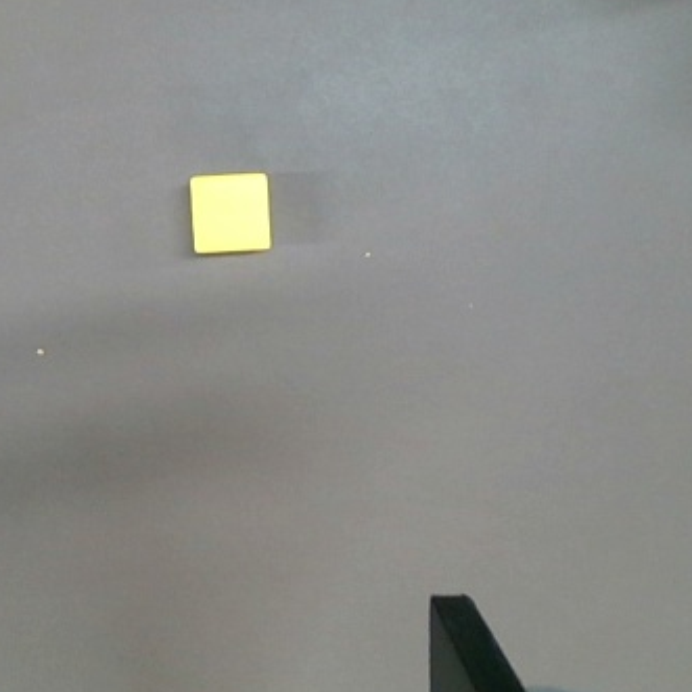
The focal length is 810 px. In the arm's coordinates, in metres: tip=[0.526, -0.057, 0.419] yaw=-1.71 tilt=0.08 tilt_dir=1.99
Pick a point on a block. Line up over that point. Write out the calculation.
Block: at (231, 214)
Going straight down, the gripper lands at: (263, 310)
Offset right in the image ~ -0.019 m
Offset up in the image ~ 0.069 m
Image right, in the arm's axes = (cos(yaw), sin(yaw)) = (cos(-1.71), sin(-1.71)) = (-0.139, -0.990)
Image up, in the arm's axes = (-sin(yaw), cos(yaw)) = (0.990, -0.139)
Move = offset right * image right + offset up * image up = -0.019 * (-0.139, -0.990) + 0.069 * (0.990, -0.139) = (0.071, 0.009) m
New position = tip + move = (0.526, -0.057) + (0.071, 0.009) = (0.597, -0.048) m
Length of the move = sqrt(0.071**2 + 0.009**2) = 0.072 m
Lined up before the move (within 0.02 m)? 0.072 >= 0.02, so no
